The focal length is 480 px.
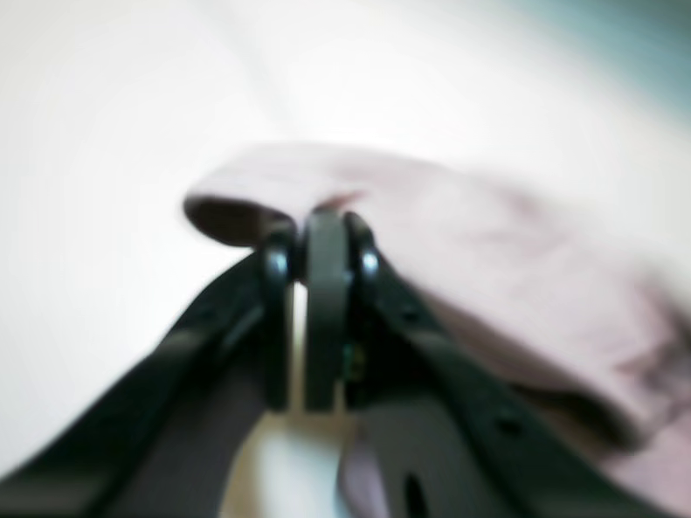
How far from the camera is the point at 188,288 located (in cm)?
22.5

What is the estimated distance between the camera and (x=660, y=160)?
363 mm

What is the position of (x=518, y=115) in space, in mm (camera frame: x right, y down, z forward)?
(120, -100, 347)

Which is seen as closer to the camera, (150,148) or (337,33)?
(150,148)

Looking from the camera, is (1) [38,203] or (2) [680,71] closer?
(1) [38,203]

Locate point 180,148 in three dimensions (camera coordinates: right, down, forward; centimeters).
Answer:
(-9.4, -6.3, 26.4)

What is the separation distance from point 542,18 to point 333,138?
0.816 feet

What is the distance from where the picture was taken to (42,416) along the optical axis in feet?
0.603

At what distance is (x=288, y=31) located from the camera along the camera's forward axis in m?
0.330

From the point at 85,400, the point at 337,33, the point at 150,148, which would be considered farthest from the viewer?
the point at 337,33

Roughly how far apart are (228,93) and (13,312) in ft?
0.567

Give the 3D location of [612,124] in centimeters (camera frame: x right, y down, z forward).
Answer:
(19.7, -9.9, 37.0)

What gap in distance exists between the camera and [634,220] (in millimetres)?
322

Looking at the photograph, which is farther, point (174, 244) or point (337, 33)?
point (337, 33)

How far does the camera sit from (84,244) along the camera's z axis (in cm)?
22.4

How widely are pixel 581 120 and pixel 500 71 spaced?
0.224 ft

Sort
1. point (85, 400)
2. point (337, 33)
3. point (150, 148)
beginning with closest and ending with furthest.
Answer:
1. point (85, 400)
2. point (150, 148)
3. point (337, 33)

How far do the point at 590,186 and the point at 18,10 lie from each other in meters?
0.385

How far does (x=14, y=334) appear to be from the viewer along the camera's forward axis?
0.197m

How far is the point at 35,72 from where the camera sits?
0.874ft

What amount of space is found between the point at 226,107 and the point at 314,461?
20.7 cm

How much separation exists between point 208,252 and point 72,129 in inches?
4.26

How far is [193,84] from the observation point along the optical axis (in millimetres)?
289
